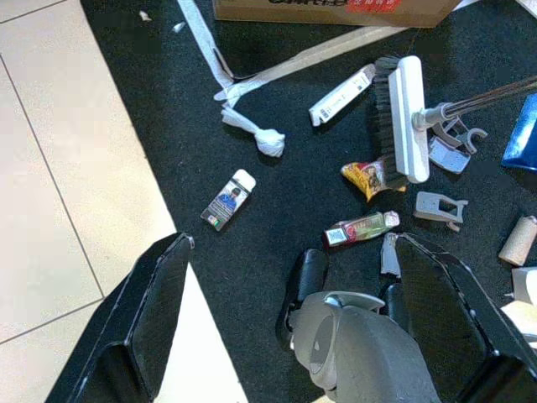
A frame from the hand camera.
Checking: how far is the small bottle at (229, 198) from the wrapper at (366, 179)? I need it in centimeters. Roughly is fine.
About 27 centimeters

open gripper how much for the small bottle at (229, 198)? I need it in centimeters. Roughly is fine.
About 5 centimeters

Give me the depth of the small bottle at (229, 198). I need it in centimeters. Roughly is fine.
About 66 centimeters

